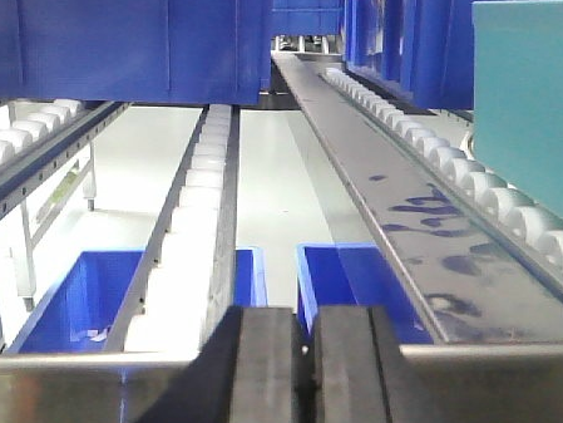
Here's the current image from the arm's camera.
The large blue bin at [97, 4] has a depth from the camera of 56.5 centimeters.
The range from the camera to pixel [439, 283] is 23.6 centimeters.
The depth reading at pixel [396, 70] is 70.5 centimeters.
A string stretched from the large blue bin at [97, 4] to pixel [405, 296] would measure 45.5 centimeters.
